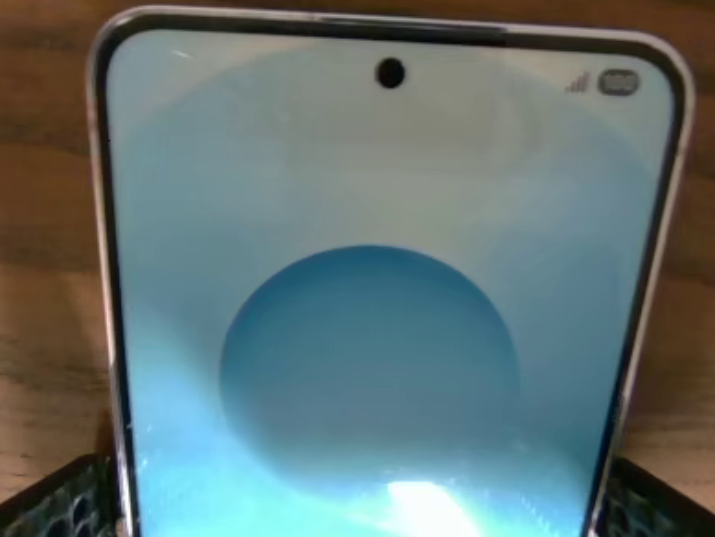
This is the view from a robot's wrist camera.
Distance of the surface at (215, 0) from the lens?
0.073m

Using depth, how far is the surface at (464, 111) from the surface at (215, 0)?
0.033m

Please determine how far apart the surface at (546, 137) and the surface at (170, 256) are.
0.049m

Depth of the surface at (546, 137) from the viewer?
0.073m

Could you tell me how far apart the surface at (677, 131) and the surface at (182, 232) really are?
0.064m

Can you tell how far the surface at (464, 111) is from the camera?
0.072m

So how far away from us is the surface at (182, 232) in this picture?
0.076m

